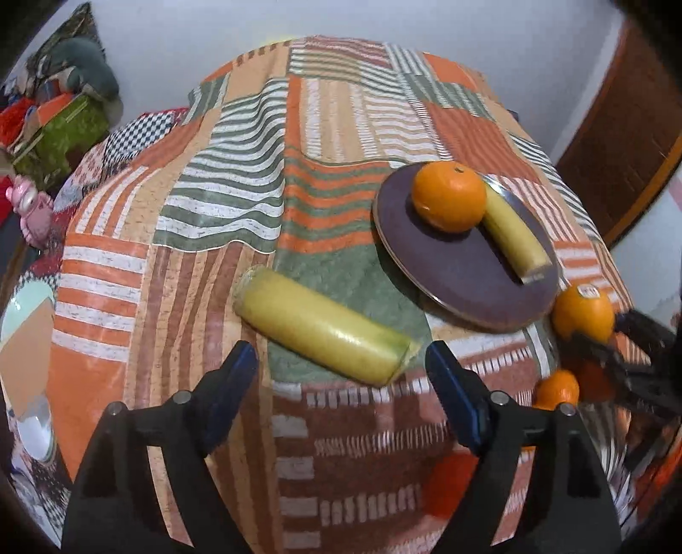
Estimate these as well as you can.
The camera depth at the point at (x=357, y=261) is 19.8 cm.
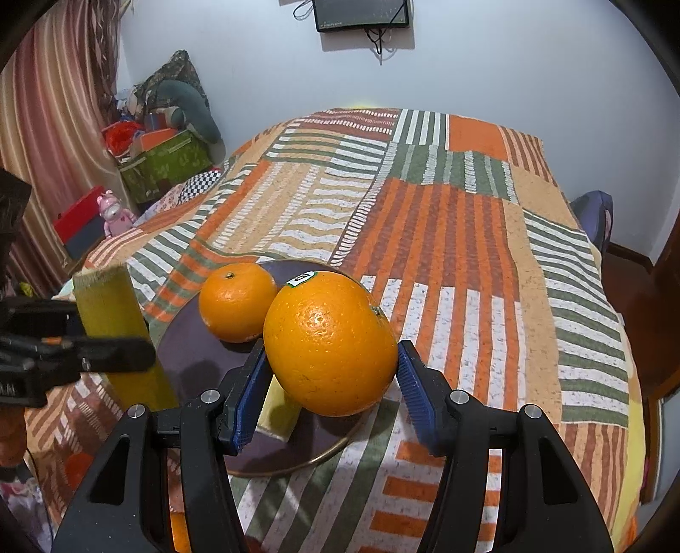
The camera depth at the point at (x=122, y=260) is 30.0 cm.
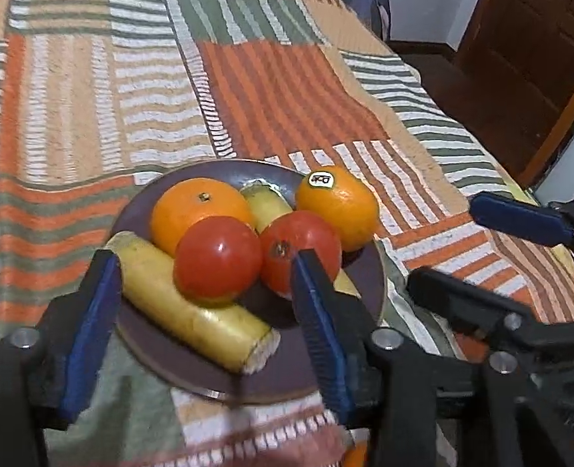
The camera depth at the point at (x=248, y=381) is 22.8 cm.
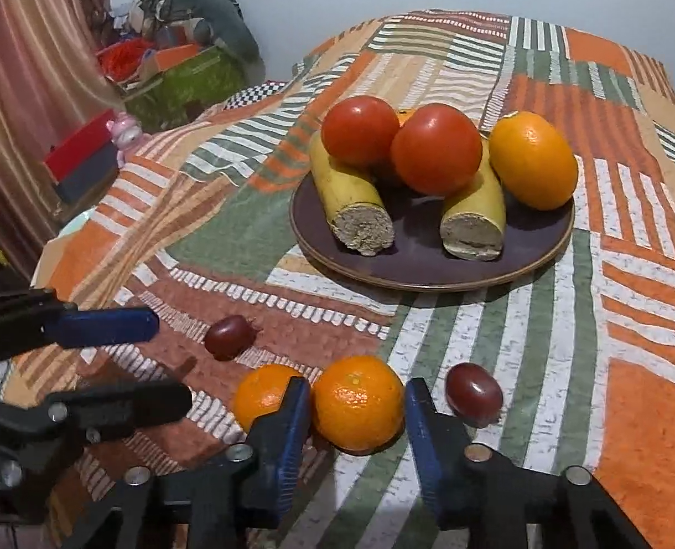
The camera depth at the point at (x=362, y=216) is 18.3 cm.
